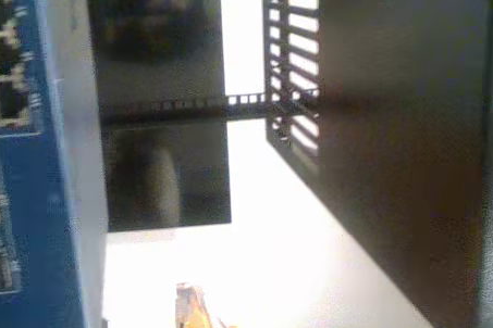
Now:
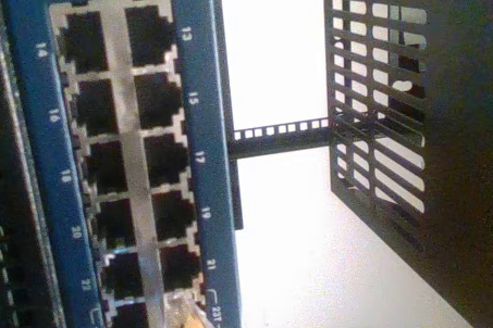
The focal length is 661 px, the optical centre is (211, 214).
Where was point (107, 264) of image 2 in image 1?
out of view
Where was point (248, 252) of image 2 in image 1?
[236, 249]
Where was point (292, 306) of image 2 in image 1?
[276, 305]
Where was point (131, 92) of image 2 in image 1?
out of view
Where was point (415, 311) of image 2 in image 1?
[398, 315]
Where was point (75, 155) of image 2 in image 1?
out of view
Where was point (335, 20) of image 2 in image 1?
out of view
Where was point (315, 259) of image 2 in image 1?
[301, 259]
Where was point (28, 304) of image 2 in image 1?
out of view
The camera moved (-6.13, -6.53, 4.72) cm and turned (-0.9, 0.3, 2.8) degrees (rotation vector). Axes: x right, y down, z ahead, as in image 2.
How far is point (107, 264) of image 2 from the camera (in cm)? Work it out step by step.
Same point in image 1: out of view, so can't triangulate
Depth ≈ 16.4 cm
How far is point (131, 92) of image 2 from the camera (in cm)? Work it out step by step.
Same point in image 1: out of view, so can't triangulate
Depth ≈ 15.0 cm
